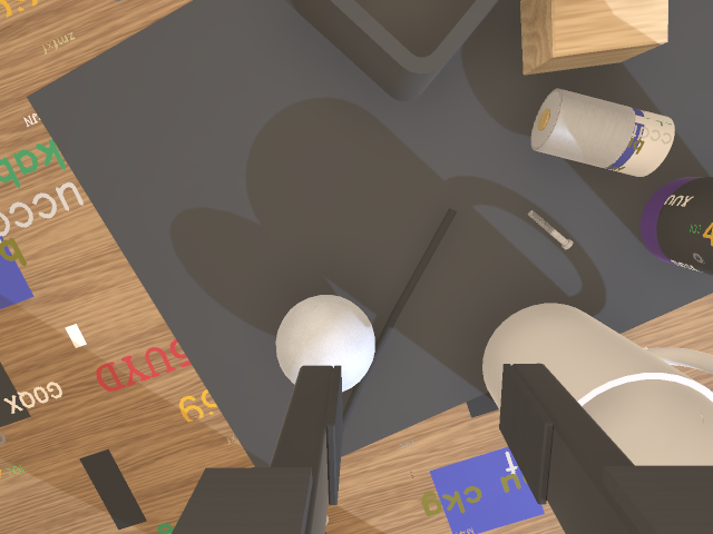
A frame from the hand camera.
Query: Could you tell me how far to the left or right the battery is from the fingers?
Result: 103 mm right
Query: What is the separation between the fingertips and the bolt?
Result: around 167 mm
Query: The block or the mug: which one is nearer the fingertips?
Result: the mug
Query: Compute the distance from the fingertips to the ball.
Result: around 93 mm
Query: Along the approach axis only, how far from the fingertips to the spot at pixel 30,145?
Result: around 139 mm
Query: Side of the spot at pixel 30,145 with respect to the end effector: left or right?
Result: left
Query: My hand camera: how far up or down to the battery from my aim?
Result: 88 mm up
